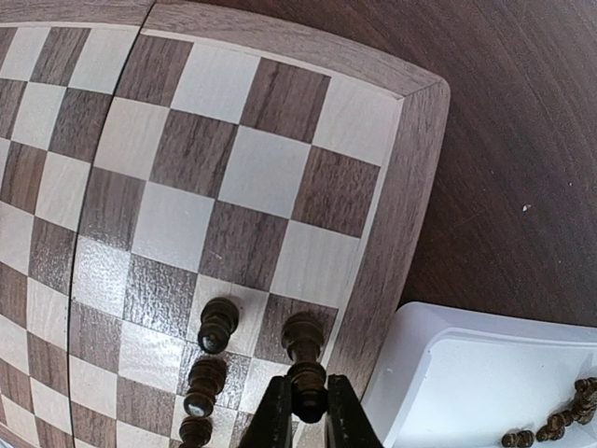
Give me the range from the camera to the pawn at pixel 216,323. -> 10.7 centimeters.
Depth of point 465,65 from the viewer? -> 15.4 centimeters.
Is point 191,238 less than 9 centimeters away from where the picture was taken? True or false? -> False.
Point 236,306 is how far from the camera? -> 12.3 centimeters.
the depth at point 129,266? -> 11.7 centimeters.
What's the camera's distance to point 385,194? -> 12.8 centimeters.
